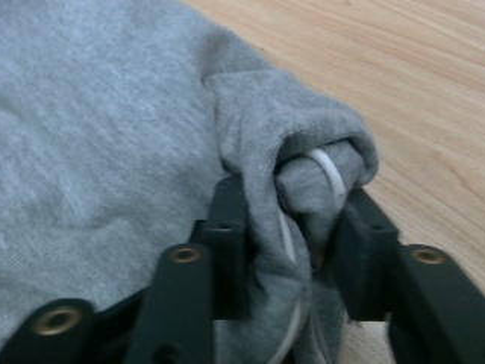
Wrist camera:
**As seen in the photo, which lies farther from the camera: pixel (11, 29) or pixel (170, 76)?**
pixel (11, 29)

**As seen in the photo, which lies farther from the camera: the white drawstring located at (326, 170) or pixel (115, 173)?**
pixel (115, 173)

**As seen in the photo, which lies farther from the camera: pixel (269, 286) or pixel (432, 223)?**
pixel (432, 223)

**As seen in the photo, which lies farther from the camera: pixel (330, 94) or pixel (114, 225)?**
pixel (330, 94)

